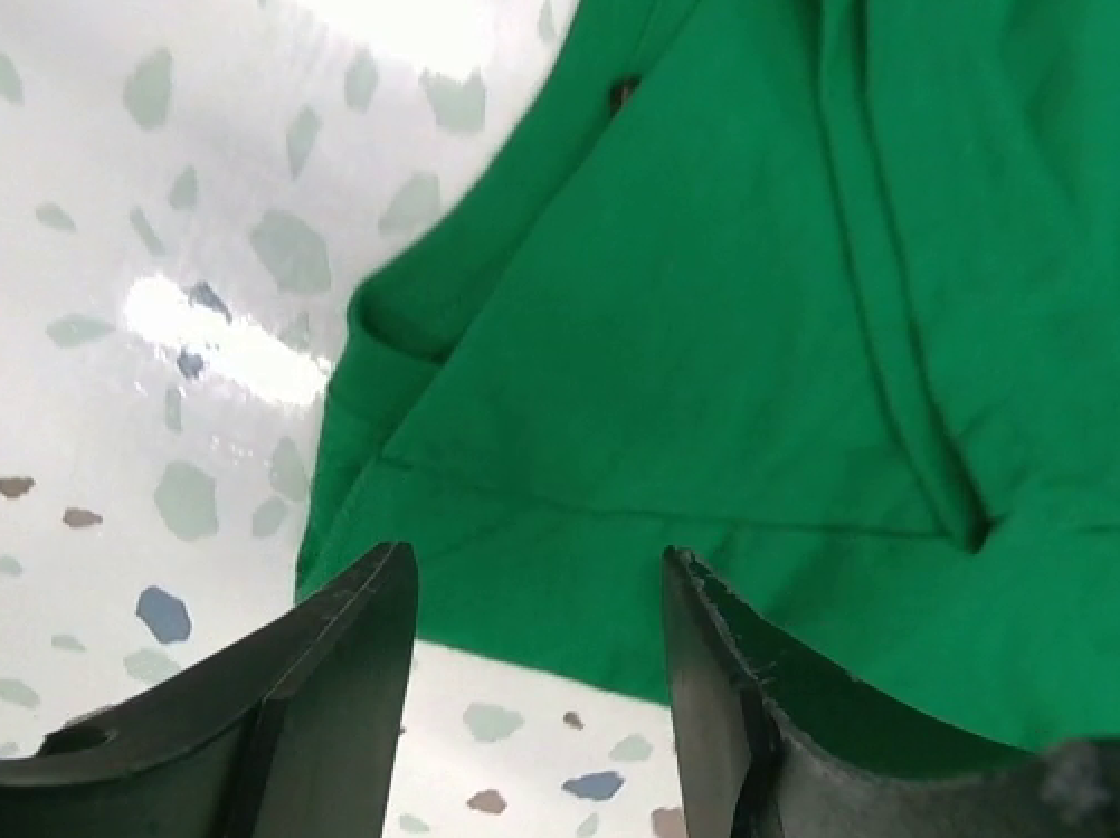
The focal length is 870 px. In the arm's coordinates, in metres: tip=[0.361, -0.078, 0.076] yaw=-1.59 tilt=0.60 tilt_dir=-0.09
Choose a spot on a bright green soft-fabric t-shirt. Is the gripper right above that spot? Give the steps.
Bright green soft-fabric t-shirt: pixel (895, 316)
Going straight down, the gripper lands at: (534, 458)
Error right in the picture ≈ 0.084 m
Error up in the picture ≈ 0.034 m
Picture right, in the arm's axes = (cos(yaw), sin(yaw)) = (cos(-1.59), sin(-1.59)) = (-0.019, -1.000)
Picture up, in the arm's axes = (-sin(yaw), cos(yaw)) = (1.000, -0.019)
Move = error right * picture right + error up * picture up = 0.084 * (-0.019, -1.000) + 0.034 * (1.000, -0.019) = (0.032, -0.085) m
New position = tip + move = (0.361, -0.078) + (0.032, -0.085) = (0.393, -0.163) m
Length of the move = sqrt(0.032^2 + (-0.085)^2) = 0.091 m
Lined up (within 0.02 m)? 0.091 >= 0.02, so no
